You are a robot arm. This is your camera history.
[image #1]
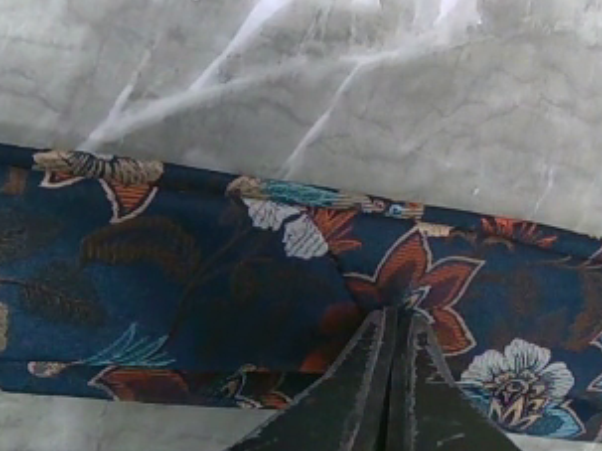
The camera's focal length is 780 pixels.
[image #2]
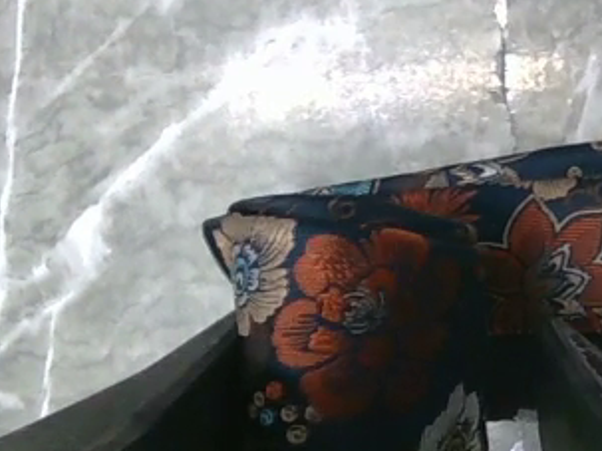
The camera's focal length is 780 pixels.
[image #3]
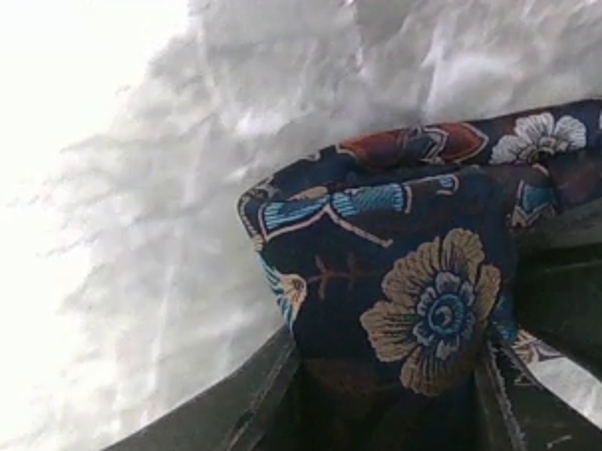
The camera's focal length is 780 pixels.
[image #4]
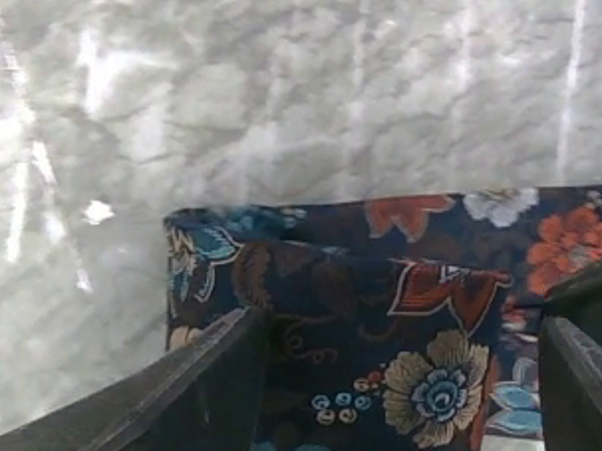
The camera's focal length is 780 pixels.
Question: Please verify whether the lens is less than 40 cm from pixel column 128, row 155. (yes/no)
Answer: yes

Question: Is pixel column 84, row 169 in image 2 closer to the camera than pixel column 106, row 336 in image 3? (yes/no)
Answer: no

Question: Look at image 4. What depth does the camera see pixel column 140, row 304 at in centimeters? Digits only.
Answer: 21.2

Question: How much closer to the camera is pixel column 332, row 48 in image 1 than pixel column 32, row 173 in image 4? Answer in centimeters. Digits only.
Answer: 6.5

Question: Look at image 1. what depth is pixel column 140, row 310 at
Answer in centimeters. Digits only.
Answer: 13.6

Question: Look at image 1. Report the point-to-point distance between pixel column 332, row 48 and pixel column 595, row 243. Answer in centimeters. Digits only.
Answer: 7.3

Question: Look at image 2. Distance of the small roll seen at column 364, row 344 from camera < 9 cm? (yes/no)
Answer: no

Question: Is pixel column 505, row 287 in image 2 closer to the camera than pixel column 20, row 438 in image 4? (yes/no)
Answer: no

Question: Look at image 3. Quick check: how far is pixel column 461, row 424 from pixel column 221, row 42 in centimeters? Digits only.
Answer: 10.4

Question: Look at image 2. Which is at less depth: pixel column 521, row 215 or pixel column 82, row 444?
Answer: pixel column 82, row 444

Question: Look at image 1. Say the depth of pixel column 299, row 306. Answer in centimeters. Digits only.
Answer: 14.3

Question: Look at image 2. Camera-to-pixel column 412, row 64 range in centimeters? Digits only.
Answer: 17.3

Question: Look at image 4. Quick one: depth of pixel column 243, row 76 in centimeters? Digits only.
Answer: 21.7

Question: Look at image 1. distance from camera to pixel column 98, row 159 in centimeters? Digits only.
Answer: 13.2

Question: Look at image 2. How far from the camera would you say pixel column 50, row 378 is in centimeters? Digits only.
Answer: 22.7

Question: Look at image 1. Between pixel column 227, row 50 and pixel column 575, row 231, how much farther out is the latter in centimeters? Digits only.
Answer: 3.0

